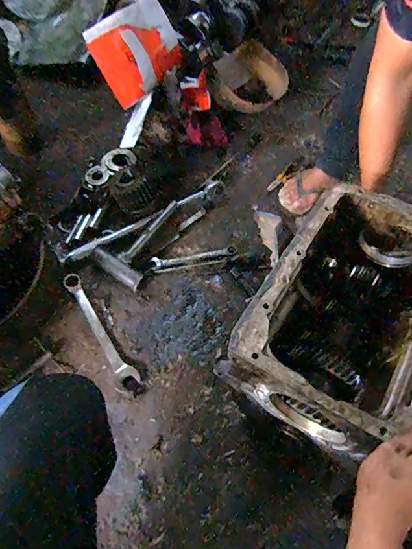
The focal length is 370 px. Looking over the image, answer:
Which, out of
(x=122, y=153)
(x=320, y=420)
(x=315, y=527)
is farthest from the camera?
(x=122, y=153)

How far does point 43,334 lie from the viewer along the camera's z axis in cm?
80.8

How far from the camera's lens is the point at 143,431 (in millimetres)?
737

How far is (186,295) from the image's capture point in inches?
34.55

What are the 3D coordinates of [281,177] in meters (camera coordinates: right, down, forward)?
(0.216, -0.281, 1.052)

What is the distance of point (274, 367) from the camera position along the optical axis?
0.461 metres

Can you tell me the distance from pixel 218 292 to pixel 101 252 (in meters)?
0.295

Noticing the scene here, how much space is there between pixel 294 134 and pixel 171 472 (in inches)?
39.97

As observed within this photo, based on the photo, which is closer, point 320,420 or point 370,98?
point 320,420

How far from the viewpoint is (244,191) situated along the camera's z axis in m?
1.045

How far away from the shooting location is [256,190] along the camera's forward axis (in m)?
1.056

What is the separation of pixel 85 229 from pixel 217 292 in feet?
1.225

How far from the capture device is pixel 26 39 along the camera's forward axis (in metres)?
1.298

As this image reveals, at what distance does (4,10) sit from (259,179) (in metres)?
1.086

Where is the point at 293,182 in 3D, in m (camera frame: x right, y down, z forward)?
(0.244, -0.257, 1.018)

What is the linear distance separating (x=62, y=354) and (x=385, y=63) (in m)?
0.823

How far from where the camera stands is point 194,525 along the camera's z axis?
0.667 m

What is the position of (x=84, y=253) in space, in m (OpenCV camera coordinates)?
(-0.296, -0.053, 0.895)

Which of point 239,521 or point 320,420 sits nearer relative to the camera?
point 320,420

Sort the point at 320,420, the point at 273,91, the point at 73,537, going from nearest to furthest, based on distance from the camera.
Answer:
the point at 73,537 → the point at 320,420 → the point at 273,91

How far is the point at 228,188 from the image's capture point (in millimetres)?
1028

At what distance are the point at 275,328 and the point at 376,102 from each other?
44.0cm

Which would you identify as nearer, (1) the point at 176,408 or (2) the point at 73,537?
(2) the point at 73,537
